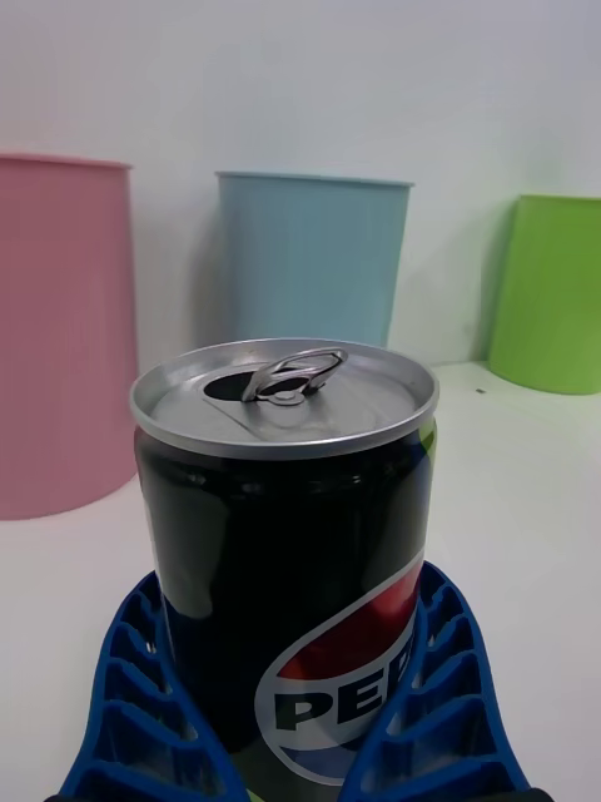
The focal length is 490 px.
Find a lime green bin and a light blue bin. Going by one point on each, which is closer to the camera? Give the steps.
Lime green bin: pixel (550, 307), depth ≈ 57.9 cm
Light blue bin: pixel (287, 255), depth ≈ 36.1 cm
Compare the depths: 36.1 < 57.9
Closer to the camera: light blue bin
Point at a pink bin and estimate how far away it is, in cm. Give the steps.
Location: (68, 330)
Opposite edges: (68, 159), (68, 509)
Span in the image = 509 − 159 = 350 px
Actual span ≈ 22.3 cm
Distance from the camera = focal length × actual span ÷ span in the image = 490 × 22.3 ÷ 350 = 31.2 cm
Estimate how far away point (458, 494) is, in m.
0.39
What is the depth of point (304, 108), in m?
0.47
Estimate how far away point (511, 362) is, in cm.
63.4
